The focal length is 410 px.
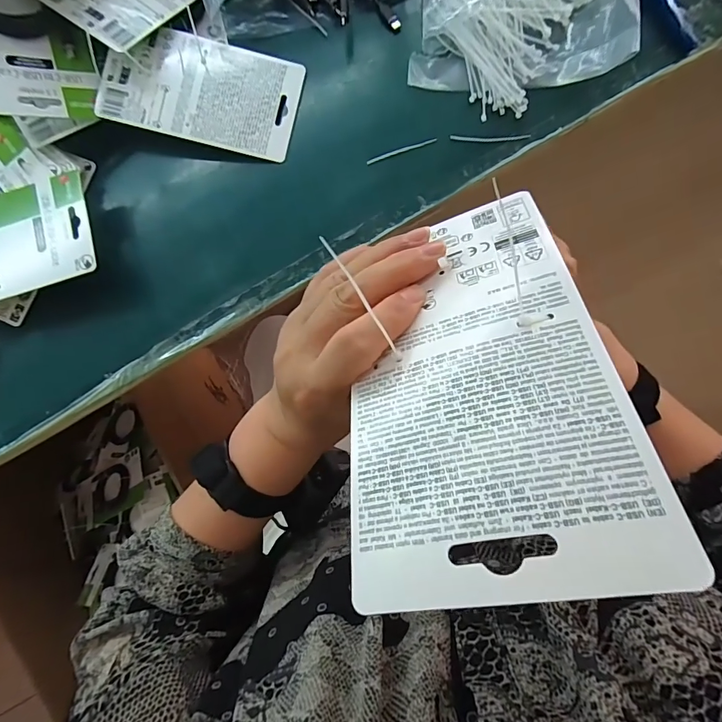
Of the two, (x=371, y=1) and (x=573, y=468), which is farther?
(x=371, y=1)

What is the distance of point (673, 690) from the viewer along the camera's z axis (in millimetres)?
163

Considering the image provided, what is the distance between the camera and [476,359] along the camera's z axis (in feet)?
0.534

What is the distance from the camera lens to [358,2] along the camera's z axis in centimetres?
40.0

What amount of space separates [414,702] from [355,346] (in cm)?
15.5

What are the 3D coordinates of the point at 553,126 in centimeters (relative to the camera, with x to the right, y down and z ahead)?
(17.5, -21.3, 37.1)

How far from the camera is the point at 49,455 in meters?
0.790

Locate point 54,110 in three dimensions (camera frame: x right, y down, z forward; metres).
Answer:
(-0.284, -0.232, 0.378)

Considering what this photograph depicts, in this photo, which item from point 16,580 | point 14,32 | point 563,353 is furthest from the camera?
point 16,580

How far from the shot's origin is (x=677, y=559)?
0.106 meters

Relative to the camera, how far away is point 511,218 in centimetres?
20.1

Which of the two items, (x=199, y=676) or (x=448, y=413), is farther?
(x=199, y=676)

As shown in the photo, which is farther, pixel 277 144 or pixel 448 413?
pixel 277 144

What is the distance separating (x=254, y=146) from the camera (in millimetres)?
393

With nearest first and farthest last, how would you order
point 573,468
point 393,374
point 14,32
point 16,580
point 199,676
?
1. point 573,468
2. point 393,374
3. point 199,676
4. point 14,32
5. point 16,580

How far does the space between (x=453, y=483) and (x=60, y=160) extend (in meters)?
0.472

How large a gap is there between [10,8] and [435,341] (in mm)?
480

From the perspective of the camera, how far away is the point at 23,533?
75.1cm

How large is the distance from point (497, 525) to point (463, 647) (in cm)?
11.6

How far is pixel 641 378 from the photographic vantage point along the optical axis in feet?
0.987

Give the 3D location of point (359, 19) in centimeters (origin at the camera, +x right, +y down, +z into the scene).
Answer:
(-0.2, -33.7, 40.2)

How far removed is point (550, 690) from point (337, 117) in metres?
0.449

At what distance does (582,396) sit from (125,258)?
0.454 meters
